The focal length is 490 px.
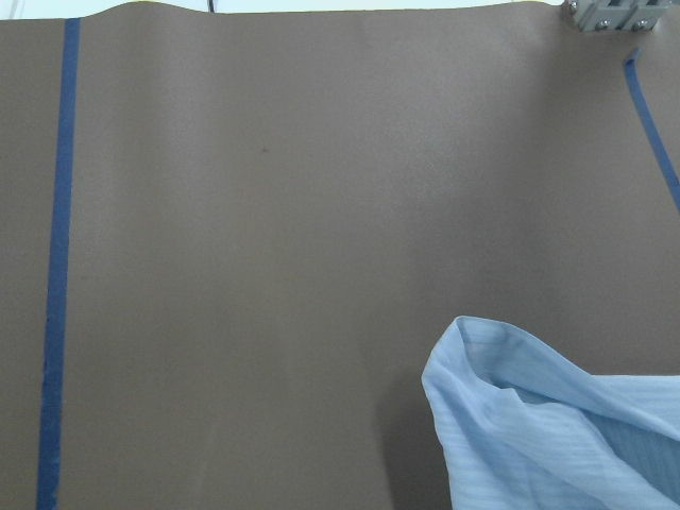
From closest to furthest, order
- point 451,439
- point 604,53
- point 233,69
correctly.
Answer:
point 451,439 < point 233,69 < point 604,53

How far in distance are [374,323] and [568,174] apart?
173 millimetres

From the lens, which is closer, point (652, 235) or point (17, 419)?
point (17, 419)

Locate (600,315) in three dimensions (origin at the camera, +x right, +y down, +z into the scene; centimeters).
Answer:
(15.9, 3.5, 30.1)

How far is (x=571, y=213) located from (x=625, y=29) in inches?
6.85

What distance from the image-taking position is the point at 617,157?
1.133 ft

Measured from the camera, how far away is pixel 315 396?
0.267 meters

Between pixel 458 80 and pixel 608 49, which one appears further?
pixel 608 49

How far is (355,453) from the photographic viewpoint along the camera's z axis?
0.849ft

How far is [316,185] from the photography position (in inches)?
12.31

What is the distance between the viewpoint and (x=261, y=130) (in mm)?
323

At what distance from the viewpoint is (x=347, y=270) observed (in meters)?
0.294

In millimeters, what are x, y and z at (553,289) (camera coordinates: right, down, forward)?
(131, 19, 304)

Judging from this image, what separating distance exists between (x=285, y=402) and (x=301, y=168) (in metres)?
0.144

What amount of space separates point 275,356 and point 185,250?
0.269ft

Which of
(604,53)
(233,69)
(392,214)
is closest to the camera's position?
(392,214)

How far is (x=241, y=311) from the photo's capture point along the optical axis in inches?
10.97

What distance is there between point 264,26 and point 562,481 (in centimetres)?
34.1

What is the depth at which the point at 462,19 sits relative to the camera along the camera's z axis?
0.377 meters

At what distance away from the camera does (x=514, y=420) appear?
247 millimetres

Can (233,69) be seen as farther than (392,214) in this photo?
Yes

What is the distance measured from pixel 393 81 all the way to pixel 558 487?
270mm

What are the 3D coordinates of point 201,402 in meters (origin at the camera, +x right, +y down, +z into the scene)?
(-0.073, 0.076, 0.260)
